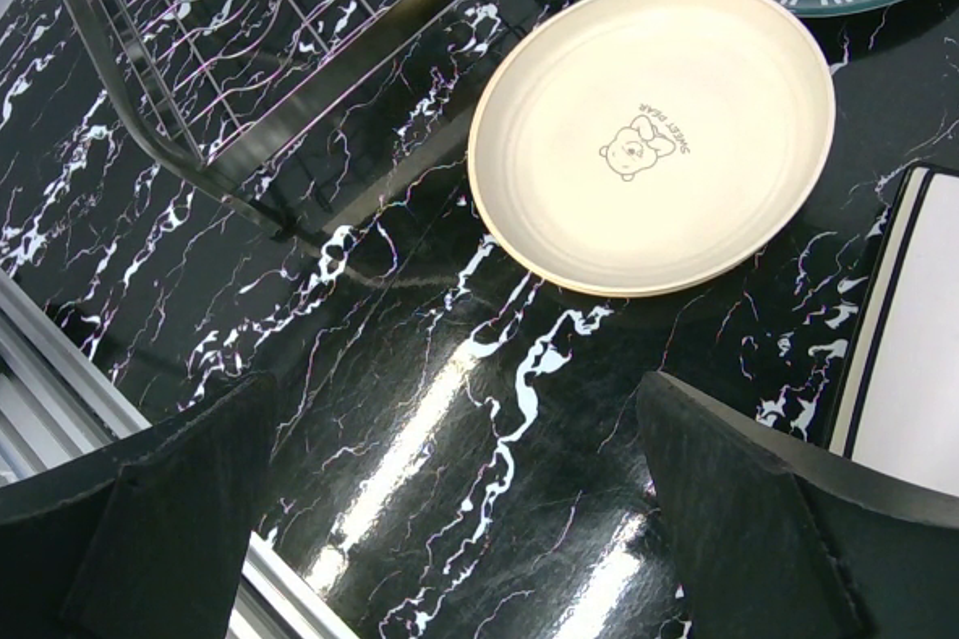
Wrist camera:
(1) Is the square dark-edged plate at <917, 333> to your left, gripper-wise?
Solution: Nope
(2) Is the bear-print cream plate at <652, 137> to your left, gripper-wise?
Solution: Nope
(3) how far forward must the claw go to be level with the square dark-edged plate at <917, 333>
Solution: 9.6 centimeters.
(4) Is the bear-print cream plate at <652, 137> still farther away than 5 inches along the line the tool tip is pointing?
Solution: Yep
